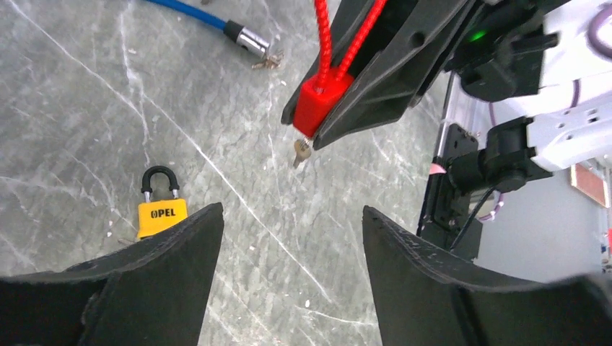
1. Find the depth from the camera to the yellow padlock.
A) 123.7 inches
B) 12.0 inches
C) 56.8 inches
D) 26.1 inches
B
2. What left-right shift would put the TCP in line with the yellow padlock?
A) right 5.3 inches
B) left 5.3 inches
B
